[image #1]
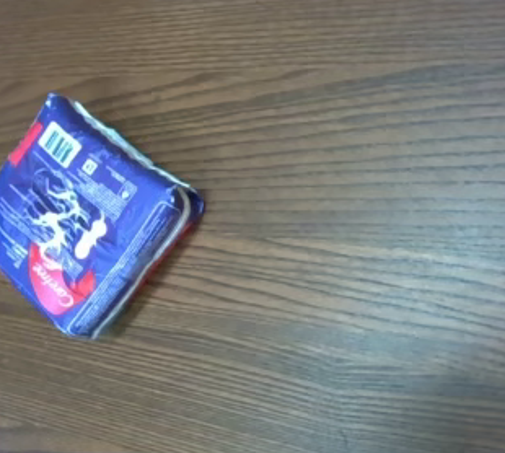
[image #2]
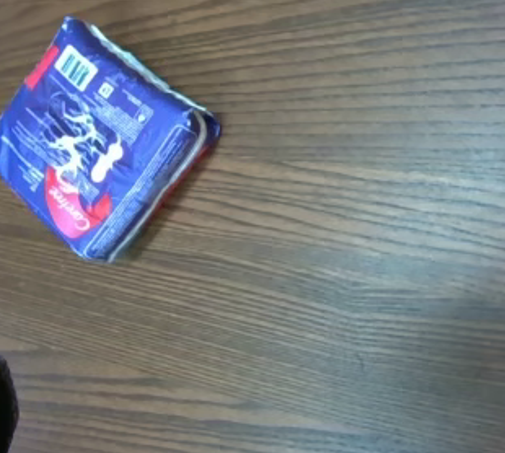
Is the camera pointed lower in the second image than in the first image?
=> Yes.
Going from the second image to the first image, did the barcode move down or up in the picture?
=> Down.
